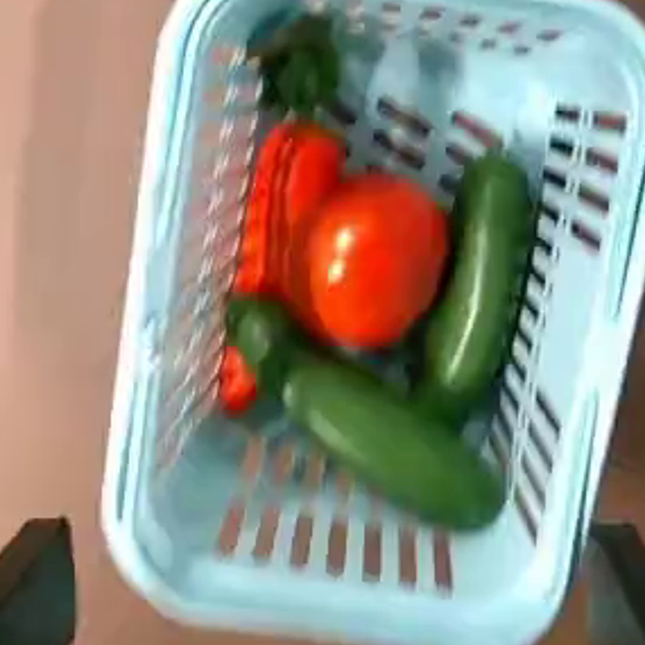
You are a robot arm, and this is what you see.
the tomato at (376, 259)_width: 72 millimeters
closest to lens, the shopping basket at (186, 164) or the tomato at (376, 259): the shopping basket
